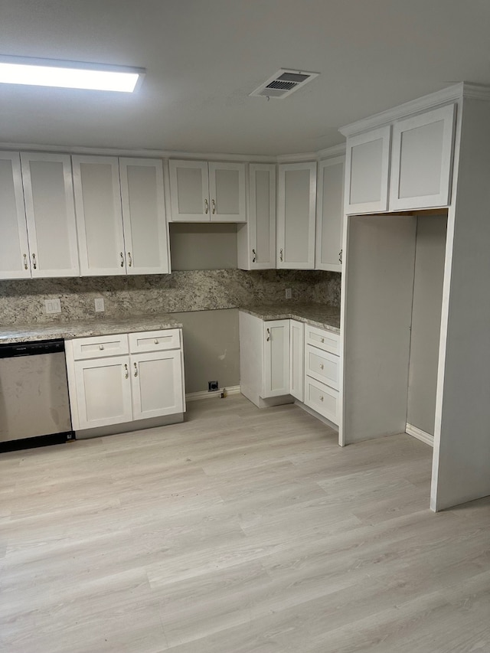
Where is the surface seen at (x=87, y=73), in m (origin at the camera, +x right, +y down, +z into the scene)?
(-0.70, -1.12, 2.01)

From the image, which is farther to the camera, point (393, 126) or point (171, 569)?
point (393, 126)

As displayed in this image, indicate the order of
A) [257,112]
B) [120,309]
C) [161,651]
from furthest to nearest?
1. [120,309]
2. [257,112]
3. [161,651]

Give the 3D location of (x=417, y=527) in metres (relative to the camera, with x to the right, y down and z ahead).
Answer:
(0.96, 1.12, 2.51)

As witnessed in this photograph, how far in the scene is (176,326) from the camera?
12.6 ft

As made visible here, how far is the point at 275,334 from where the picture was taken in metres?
4.14

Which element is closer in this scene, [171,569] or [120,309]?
[171,569]

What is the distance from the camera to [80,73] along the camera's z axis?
6.57 ft

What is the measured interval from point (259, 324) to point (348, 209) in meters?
1.38

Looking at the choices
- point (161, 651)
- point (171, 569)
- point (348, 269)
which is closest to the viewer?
point (161, 651)

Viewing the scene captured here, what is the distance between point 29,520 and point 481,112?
3.36m

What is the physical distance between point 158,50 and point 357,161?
1698 mm

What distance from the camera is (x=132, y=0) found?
4.61ft

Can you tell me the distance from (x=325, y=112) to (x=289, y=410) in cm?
261

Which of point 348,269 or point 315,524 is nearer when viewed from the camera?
point 315,524

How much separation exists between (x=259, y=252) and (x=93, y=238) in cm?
150

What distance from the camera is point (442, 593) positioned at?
2.04 metres

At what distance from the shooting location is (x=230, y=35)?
1668mm

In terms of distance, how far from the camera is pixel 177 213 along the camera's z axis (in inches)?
156

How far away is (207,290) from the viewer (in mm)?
4484

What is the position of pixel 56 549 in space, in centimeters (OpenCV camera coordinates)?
(-100, 118, 240)

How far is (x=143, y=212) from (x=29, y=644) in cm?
304

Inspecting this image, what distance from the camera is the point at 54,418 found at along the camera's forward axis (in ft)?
11.6
